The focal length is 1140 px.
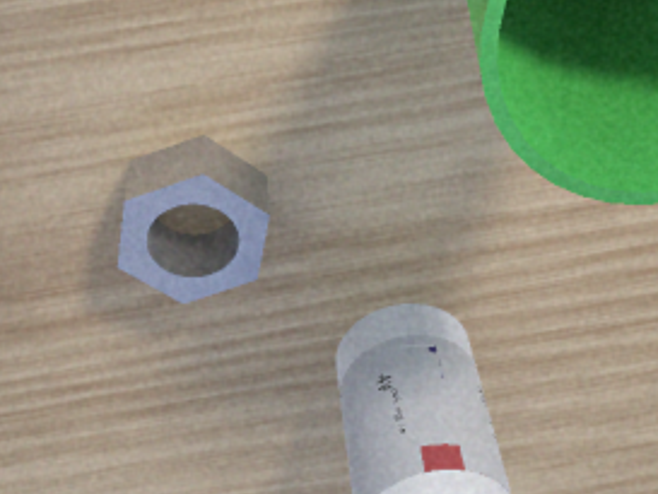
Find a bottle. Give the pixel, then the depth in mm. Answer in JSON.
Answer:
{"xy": [425, 466], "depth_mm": 311}

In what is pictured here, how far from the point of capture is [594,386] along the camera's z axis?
15.53 inches

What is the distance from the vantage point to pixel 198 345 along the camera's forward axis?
367 millimetres

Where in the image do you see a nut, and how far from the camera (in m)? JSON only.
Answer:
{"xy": [194, 254], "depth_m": 0.334}

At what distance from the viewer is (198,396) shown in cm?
38.0

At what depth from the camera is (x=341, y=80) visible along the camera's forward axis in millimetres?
314
